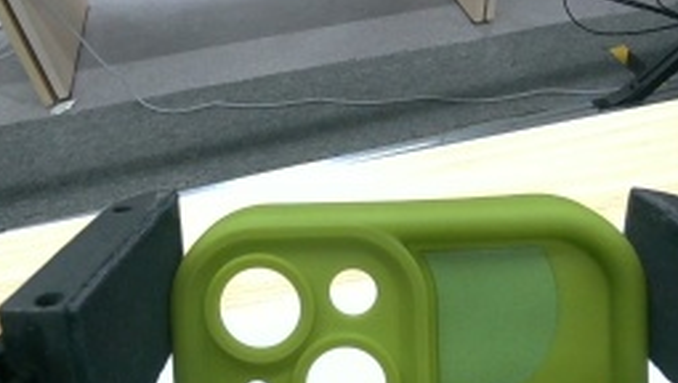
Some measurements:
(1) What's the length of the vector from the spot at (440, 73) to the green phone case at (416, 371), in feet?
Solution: 4.9 ft
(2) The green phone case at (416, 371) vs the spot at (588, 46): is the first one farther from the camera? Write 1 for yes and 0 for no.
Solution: 0
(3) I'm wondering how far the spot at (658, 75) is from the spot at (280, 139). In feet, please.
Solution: 2.9 ft
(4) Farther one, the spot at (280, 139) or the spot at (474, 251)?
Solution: the spot at (280, 139)
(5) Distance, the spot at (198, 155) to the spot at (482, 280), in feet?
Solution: 4.4 ft
